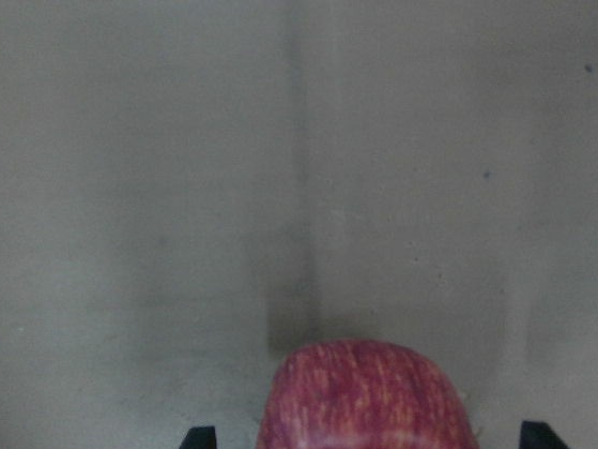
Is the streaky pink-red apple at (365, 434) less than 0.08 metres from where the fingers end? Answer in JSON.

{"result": true}

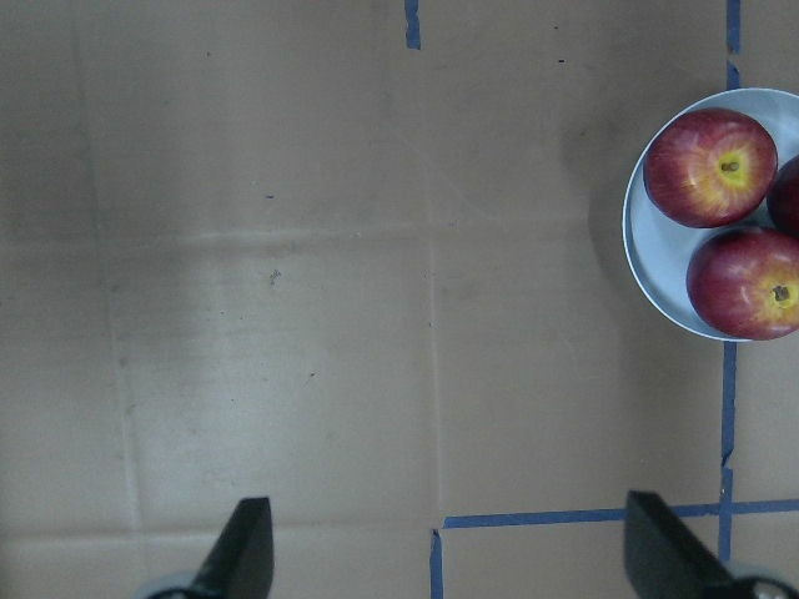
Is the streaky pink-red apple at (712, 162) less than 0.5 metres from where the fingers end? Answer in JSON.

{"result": true}

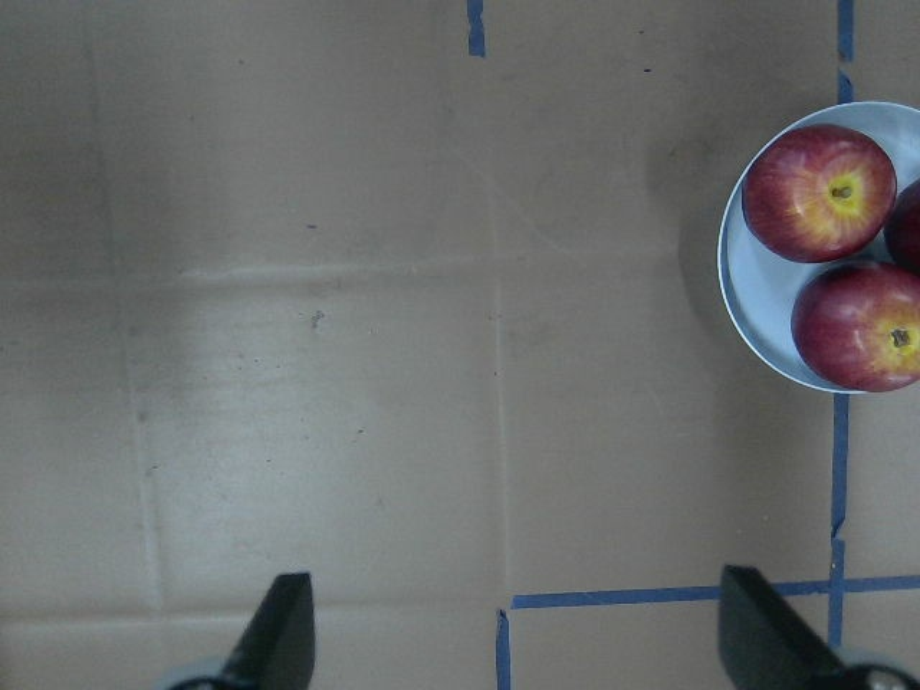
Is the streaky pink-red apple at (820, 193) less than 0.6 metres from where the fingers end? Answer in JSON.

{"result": true}

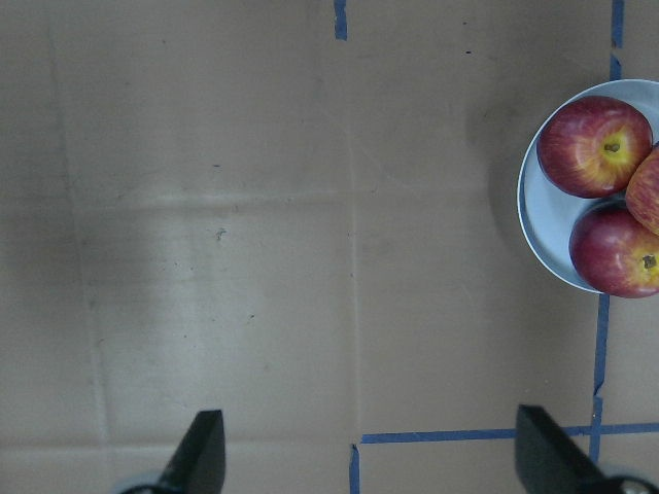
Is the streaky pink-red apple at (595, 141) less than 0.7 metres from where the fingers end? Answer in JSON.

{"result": true}

